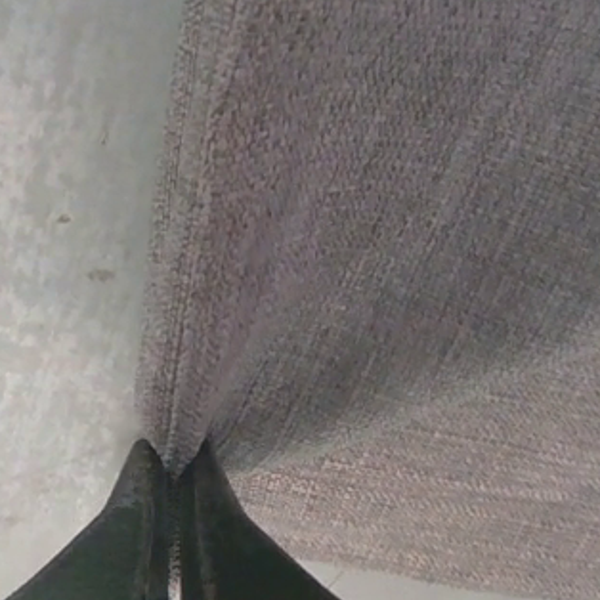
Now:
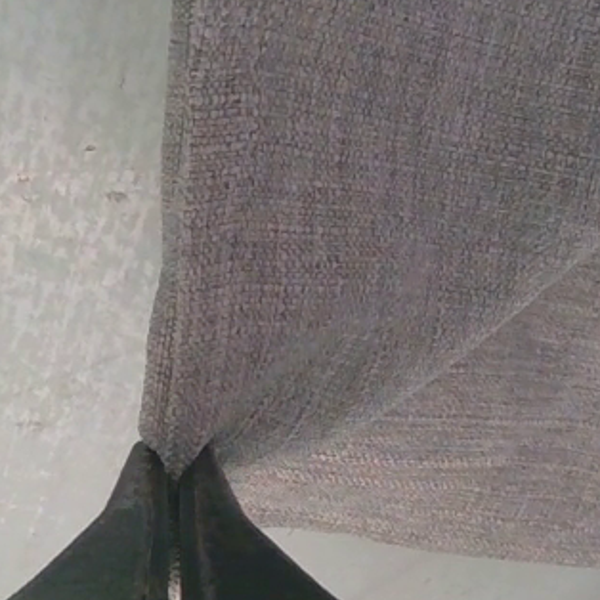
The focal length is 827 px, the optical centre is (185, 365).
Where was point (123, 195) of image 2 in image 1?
[110, 274]
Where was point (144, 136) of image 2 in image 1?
[137, 203]
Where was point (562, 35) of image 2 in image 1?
out of view
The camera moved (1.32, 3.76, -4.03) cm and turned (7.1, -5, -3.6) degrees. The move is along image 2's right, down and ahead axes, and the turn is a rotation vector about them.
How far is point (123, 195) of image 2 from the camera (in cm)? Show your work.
In image 1: (110, 274)
Lens distortion: small
With the camera's turn undone = (110, 274) rotated by (-7.1, 5, 3.6) degrees = (185, 375)
Disparity in y = 375 - 195 = 180 px
Pixels from centre = 375 - 365 = 10 px
Depth = (focal length * move down - pixels from centre * move ahead) / disparity = (827 * 3.76 - 10 * (-4.03)) / 180 = (3109.52 - (-40.3)) / 180 = 3149.82 / 180 = 17.5 cm
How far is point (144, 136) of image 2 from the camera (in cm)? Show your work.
In image 1: (137, 203)
Lens distortion: small
With the camera's turn undone = (137, 203) rotated by (-7.1, 5, 3.6) degrees = (216, 307)
Disparity in y = 307 - 136 = 171 px
Pixels from centre = 307 - 365 = -58 px
Depth = (focal length * move down - pixels from centre * move ahead) / disparity = (827 * 3.76 - (-58) * (-4.03)) / 171 = (3109.52 - 233.74) / 171 = 2875.78 / 171 = 16.8 cm
